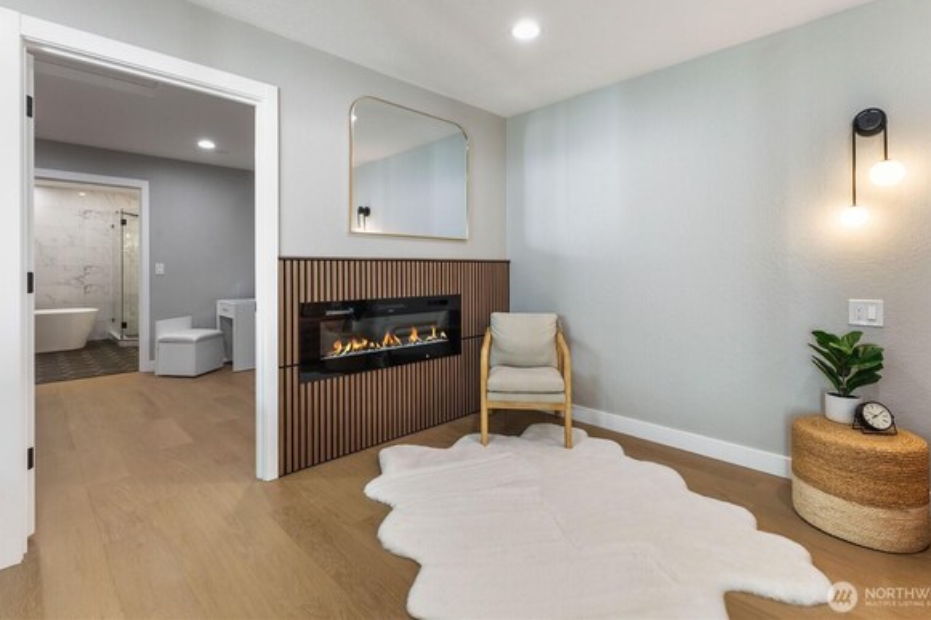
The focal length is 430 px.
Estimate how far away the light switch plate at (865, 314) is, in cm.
221.9
